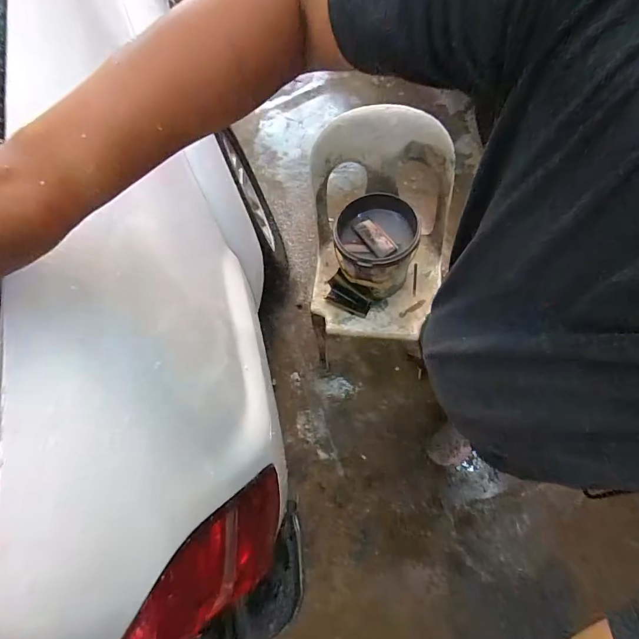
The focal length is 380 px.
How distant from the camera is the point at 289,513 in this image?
2.296ft

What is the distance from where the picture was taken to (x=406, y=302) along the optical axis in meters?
1.183

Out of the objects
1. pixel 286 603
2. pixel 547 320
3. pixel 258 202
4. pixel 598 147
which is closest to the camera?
pixel 598 147

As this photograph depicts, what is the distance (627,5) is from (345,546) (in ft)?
5.158

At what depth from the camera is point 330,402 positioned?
1576 millimetres

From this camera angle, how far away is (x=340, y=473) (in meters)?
1.492

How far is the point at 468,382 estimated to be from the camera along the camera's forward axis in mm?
434

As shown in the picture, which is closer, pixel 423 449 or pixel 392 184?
pixel 392 184

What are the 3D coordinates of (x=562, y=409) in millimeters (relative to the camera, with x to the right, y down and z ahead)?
(245, 91, 384)

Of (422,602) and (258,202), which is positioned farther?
(258,202)

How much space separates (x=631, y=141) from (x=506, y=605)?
150.7 cm

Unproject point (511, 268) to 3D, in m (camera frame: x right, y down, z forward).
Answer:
(0.195, -0.053, 0.389)

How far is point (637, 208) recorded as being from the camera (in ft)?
1.055

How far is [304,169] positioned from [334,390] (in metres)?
1.197

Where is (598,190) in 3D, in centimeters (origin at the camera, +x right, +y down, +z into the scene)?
(23.7, -10.9, 32.4)

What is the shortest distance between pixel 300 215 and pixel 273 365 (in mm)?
771

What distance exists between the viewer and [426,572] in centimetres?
135.5

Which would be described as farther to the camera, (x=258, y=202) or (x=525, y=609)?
(x=258, y=202)

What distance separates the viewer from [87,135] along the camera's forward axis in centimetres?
24.5

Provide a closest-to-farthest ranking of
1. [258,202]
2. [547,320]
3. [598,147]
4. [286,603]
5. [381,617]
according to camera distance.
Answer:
[598,147] < [547,320] < [286,603] < [381,617] < [258,202]

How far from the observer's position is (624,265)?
344 mm

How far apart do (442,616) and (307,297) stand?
50.53 inches

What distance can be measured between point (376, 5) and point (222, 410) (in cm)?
46.0
